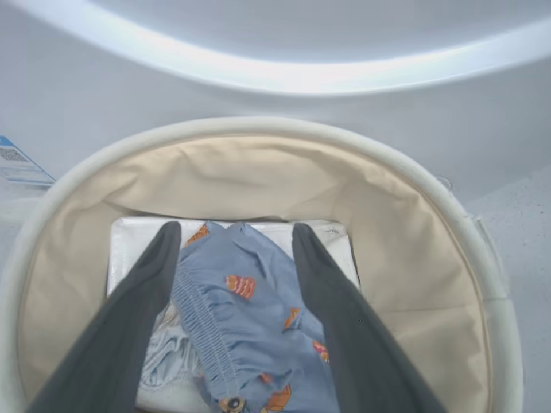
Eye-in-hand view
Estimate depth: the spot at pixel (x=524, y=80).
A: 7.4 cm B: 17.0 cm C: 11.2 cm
B
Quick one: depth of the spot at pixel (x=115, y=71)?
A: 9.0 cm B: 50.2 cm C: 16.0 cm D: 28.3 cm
C
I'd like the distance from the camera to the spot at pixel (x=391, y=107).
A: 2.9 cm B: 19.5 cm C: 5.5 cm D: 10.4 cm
B
